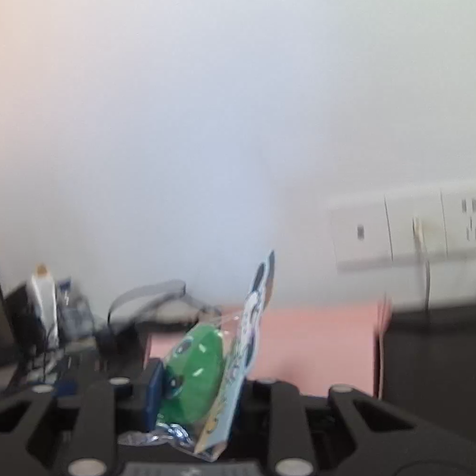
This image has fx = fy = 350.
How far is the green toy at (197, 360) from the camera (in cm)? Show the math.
Real size ≈ 4.1 cm
Edges: (170, 424), (213, 324)
Size in the image = sqrt((213 - 170)^2 + (424 - 324)^2) = 109 px
Distance from the camera = focal length * real size / size in the image = 350 * 4.1 / 109 = 13.2 cm
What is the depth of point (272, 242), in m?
0.528
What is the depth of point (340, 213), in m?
0.458
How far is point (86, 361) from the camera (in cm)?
56.3
